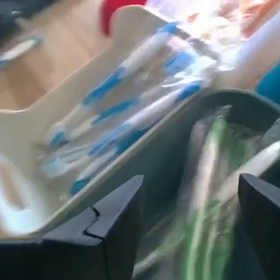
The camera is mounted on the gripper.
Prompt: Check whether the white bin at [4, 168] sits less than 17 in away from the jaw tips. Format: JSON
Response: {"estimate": true}

